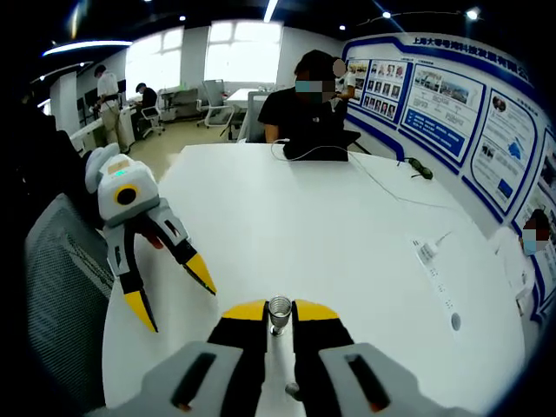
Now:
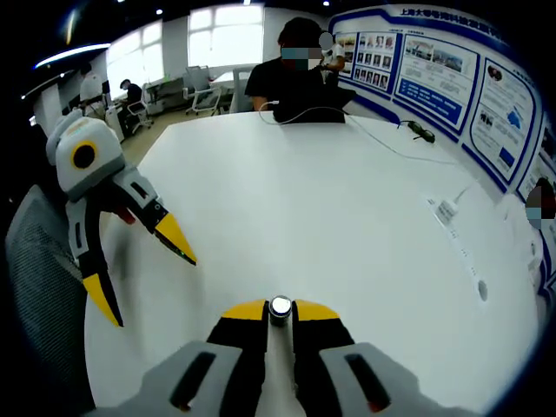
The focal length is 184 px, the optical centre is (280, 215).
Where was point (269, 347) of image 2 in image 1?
[269, 347]
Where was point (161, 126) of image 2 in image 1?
[171, 134]
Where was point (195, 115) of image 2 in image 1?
[206, 128]
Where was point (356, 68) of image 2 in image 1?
[366, 95]
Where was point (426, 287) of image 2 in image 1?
[398, 316]
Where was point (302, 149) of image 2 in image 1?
[306, 190]
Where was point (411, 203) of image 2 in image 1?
[396, 244]
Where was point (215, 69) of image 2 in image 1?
[230, 84]
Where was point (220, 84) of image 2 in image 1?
[233, 102]
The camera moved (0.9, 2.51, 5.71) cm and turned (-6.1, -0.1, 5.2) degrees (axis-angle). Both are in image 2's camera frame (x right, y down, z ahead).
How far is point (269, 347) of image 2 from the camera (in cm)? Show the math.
In image 1: (269, 347)
Lens distortion: too large to triangulate
Estimated depth ~ 12.8 cm
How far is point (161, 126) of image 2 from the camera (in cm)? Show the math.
In image 1: (171, 134)
Lens distortion: too large to triangulate
Estimated depth ~ 255.7 cm
